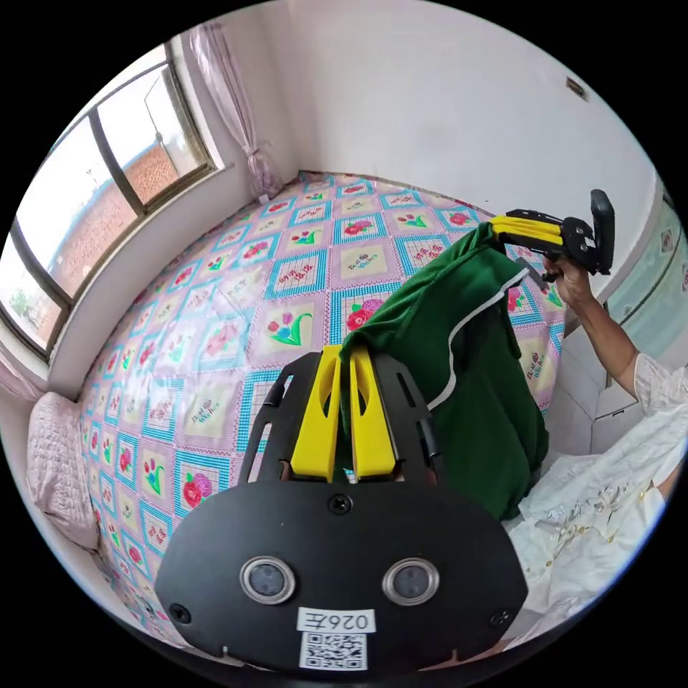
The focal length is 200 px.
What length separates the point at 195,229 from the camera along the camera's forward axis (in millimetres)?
1201

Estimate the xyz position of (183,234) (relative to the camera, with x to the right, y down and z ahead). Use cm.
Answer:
(-131.0, -92.4, 114.5)

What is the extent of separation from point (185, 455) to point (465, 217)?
1786 millimetres

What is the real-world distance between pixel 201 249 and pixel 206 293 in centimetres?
66.6

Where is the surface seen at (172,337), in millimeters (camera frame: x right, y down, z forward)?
(-893, -63, 804)

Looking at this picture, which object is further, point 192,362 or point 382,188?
point 382,188

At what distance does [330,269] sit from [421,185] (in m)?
0.98

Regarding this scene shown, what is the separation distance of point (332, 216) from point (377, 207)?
0.28 meters

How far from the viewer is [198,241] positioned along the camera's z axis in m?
1.29

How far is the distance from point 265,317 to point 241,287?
0.28 meters

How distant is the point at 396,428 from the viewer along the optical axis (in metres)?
0.07

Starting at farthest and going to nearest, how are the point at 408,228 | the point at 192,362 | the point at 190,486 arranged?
the point at 408,228
the point at 192,362
the point at 190,486

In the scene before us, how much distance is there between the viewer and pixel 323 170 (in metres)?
1.39

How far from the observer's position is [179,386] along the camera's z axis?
666 millimetres

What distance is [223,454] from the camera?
53.0cm

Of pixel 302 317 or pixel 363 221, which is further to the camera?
pixel 363 221

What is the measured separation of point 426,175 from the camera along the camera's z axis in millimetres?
954

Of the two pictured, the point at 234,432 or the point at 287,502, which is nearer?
the point at 287,502

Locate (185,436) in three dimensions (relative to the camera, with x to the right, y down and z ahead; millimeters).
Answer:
(-601, 325, 565)

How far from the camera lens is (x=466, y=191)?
0.87m

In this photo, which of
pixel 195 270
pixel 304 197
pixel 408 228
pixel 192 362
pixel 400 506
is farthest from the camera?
pixel 304 197

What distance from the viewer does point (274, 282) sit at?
0.84 meters

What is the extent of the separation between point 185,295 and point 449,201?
1740mm
